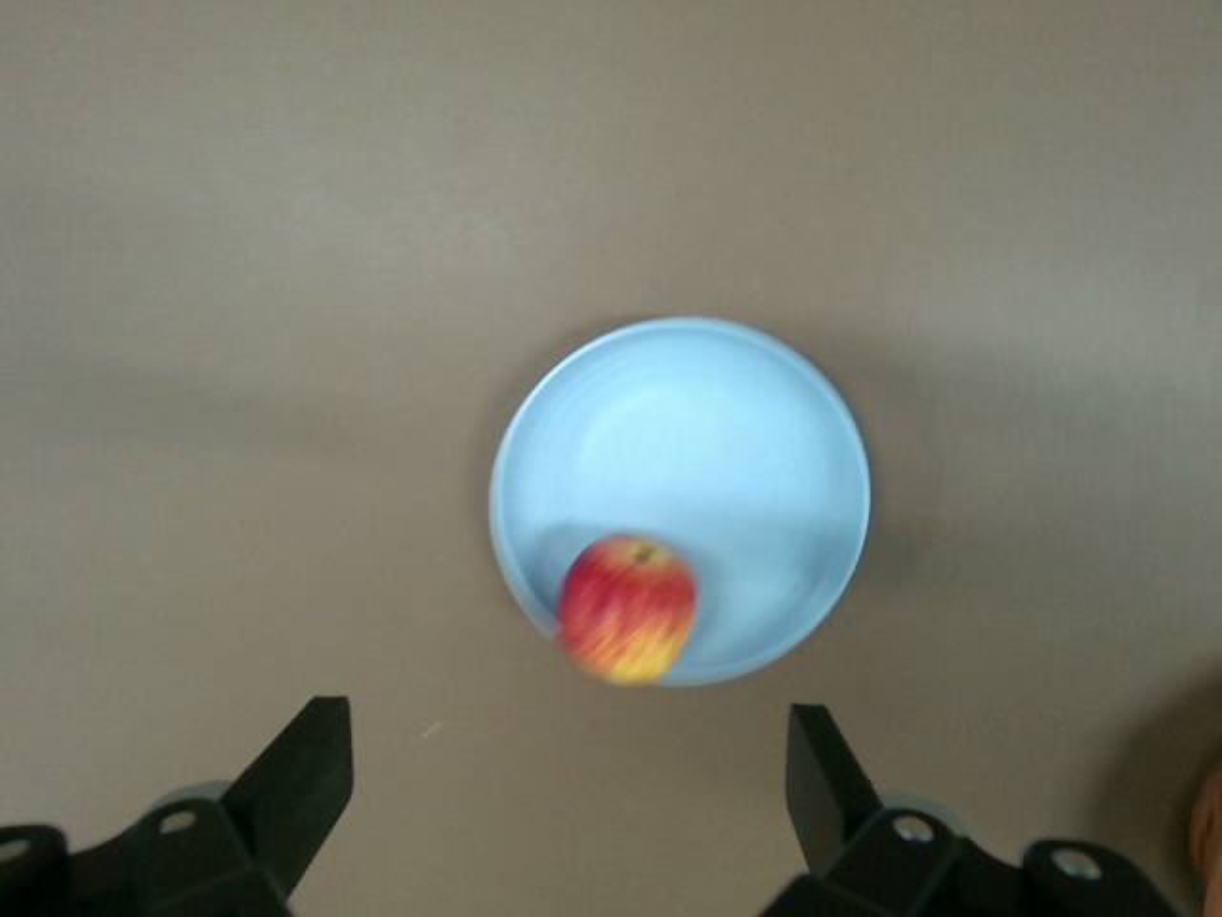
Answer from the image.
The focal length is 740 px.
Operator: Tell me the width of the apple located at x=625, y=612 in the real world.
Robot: roughly 0.069m
